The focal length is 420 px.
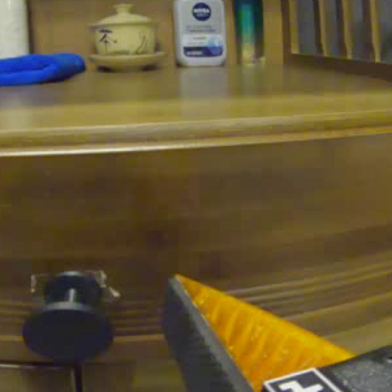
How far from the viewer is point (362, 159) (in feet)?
0.633

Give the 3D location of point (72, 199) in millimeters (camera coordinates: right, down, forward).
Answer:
(-51, 2, 170)

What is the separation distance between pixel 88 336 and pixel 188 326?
43 millimetres

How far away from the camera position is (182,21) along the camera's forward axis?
1.454ft

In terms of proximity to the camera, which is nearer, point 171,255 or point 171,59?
point 171,255

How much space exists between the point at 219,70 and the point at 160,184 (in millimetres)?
293

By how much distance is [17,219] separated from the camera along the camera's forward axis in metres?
0.169

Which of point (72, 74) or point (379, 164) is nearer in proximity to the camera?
point (379, 164)

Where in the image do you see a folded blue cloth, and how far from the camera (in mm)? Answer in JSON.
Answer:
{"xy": [1, 70], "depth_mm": 329}

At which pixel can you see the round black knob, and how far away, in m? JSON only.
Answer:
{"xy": [68, 325], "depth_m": 0.148}

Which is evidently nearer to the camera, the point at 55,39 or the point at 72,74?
the point at 72,74

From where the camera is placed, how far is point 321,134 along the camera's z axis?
18.5 cm

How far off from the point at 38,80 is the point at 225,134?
0.760ft

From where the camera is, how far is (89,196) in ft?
0.560

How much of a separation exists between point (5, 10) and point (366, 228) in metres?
0.421

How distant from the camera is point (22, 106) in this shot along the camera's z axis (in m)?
0.225

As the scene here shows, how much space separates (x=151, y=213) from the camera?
0.180m

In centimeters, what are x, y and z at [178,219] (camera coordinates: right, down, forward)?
(-0.8, 1.2, 18.4)

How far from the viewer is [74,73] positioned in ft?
1.319

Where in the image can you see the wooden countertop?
(262, 106)
